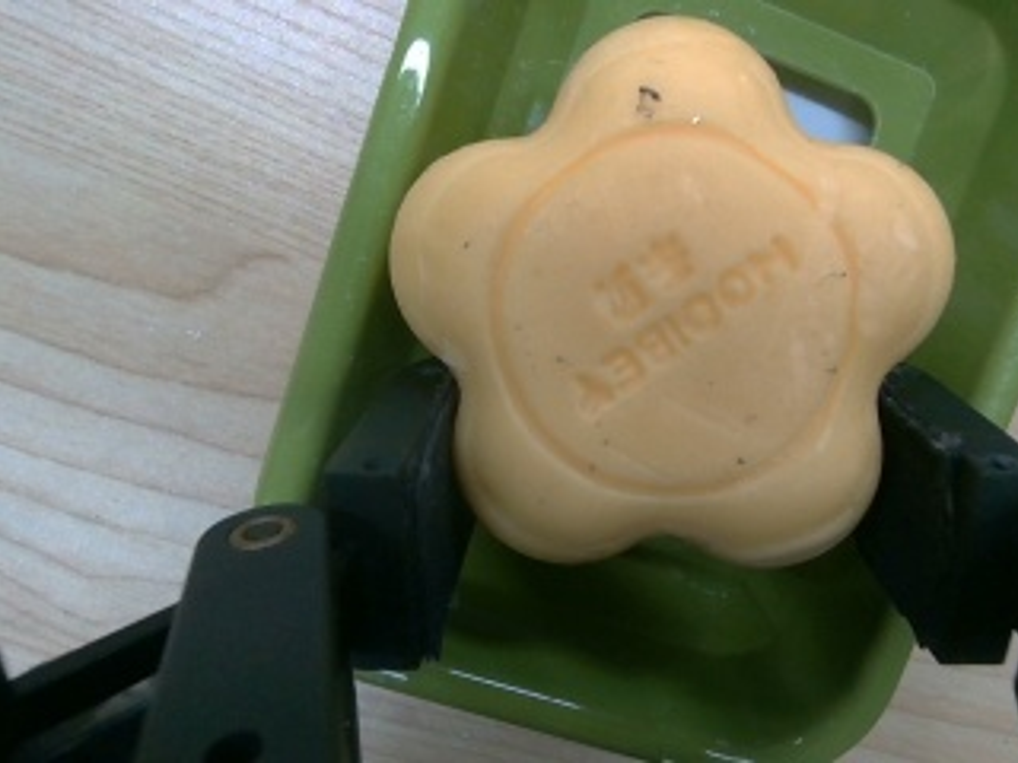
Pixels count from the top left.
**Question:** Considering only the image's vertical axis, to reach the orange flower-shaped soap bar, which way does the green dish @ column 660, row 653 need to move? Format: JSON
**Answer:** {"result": "up"}

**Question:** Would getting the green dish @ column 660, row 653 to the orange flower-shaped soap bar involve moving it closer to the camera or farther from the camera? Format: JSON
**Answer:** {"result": "closer"}

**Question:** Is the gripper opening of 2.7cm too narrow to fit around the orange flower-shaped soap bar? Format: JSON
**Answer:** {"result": true}

